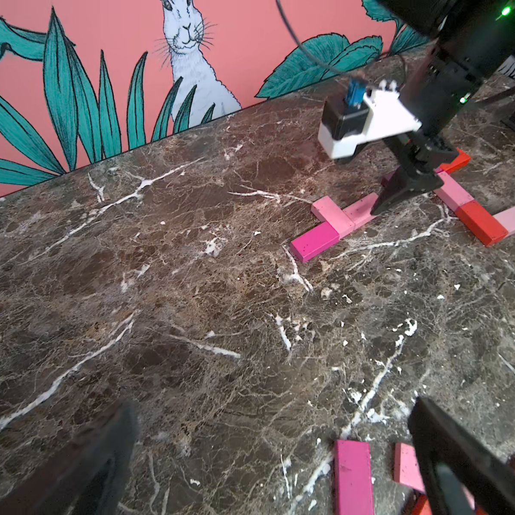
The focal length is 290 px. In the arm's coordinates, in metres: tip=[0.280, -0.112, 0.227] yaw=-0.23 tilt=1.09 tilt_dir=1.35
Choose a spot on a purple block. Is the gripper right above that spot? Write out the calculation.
Purple block: pixel (319, 238)
Where the gripper would land: (276, 450)
Error right in the image ~ 0.061 m
Error up in the image ~ 0.218 m
Image right, in the arm's axes = (cos(yaw), sin(yaw)) = (cos(-0.23), sin(-0.23)) = (0.974, -0.228)
Image up, in the arm's axes = (-sin(yaw), cos(yaw)) = (0.228, 0.974)
Move = error right * image right + error up * image up = 0.061 * (0.974, -0.228) + 0.218 * (0.228, 0.974) = (0.109, 0.198) m
New position = tip + move = (0.280, -0.112) + (0.109, 0.198) = (0.389, 0.086) m
Distance to move = sqrt(0.109**2 + 0.198**2) = 0.226 m
Lined up (within 0.02 m)? 0.226 >= 0.02, so no
